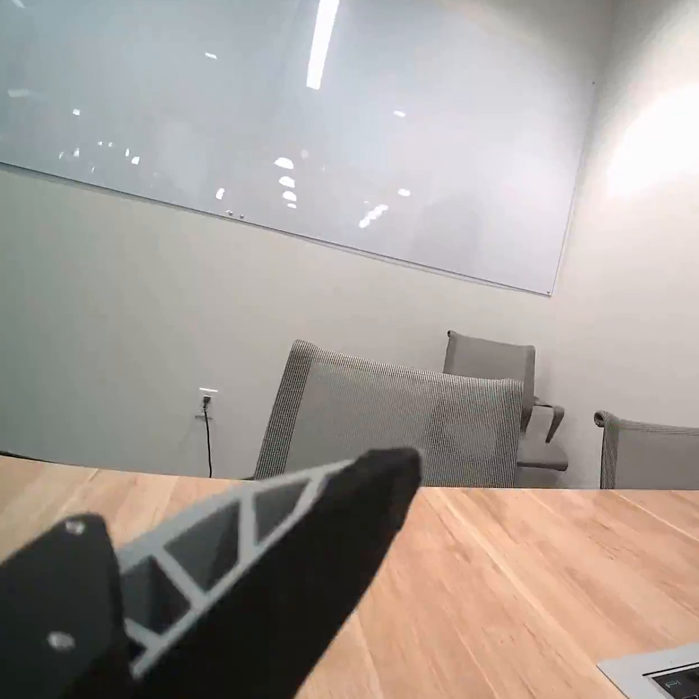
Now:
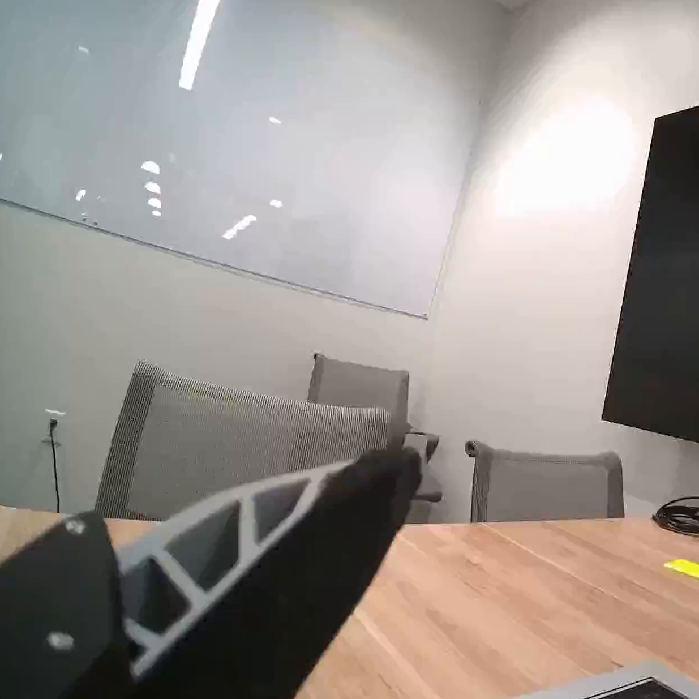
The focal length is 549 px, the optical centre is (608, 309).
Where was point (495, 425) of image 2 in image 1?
[621, 396]
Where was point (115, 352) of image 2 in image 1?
[268, 332]
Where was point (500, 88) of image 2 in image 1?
[613, 66]
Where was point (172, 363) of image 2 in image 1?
[324, 340]
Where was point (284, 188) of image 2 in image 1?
[410, 177]
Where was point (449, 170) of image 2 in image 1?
[565, 151]
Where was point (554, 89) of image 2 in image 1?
[666, 63]
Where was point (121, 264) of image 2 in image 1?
[266, 253]
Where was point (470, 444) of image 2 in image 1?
[598, 414]
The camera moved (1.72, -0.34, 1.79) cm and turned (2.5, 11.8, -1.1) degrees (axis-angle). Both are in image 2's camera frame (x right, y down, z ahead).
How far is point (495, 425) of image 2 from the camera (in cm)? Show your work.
Match in image 1: (621, 396)
Lens distortion: small
With the camera's turn undone = (621, 396) rotated by (-2.5, -11.8, 1.1) degrees = (504, 422)
Disparity in x = 504 - 495 = 9 px, too small to triangulate
Depth by eye ≈ 213.5 cm
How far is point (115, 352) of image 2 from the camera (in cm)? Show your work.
Match in image 1: (268, 332)
Lens distortion: too large to triangulate
Depth by eye ≈ 178.3 cm
